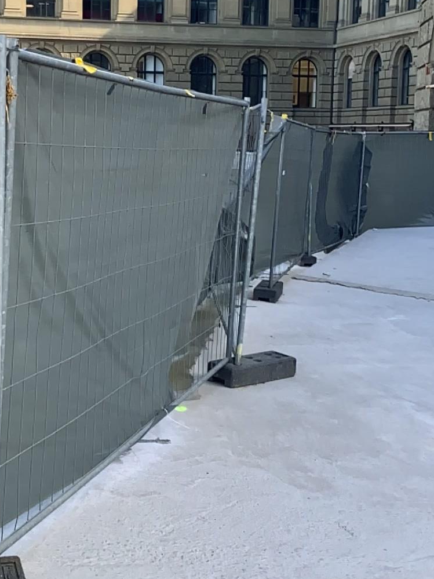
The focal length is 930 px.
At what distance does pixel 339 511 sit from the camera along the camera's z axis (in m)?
4.38

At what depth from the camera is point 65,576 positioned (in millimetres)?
3593

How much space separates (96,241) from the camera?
4.58 m

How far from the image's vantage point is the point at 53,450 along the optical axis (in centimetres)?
422

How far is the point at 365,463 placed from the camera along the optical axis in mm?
4994
